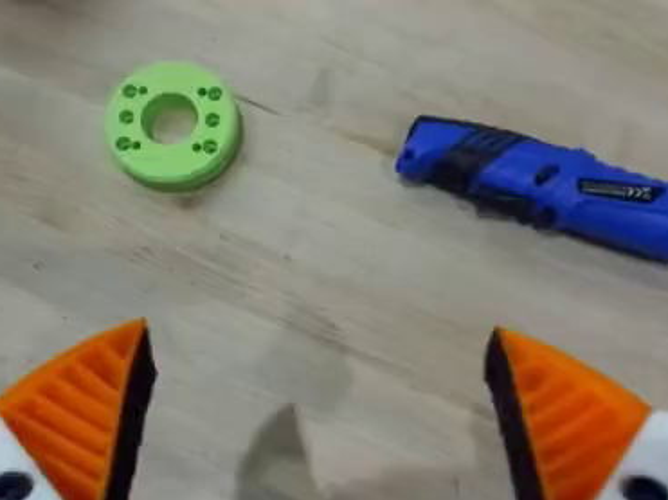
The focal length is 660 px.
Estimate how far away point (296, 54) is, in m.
0.466
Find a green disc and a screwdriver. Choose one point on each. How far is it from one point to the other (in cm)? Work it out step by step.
Green disc: at (171, 168), depth ~ 42.8 cm
Screwdriver: at (541, 180), depth ~ 40.1 cm
Difference across the image ~ 23.1 cm
Depth difference = 42.8 - 40.1 = 2.7 cm
Distance = sqrt(difference across the image**2 + depth difference**2) = sqrt(23.1**2 + 2.7**2) = 23.3 cm
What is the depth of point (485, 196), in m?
0.416
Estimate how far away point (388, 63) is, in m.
0.463
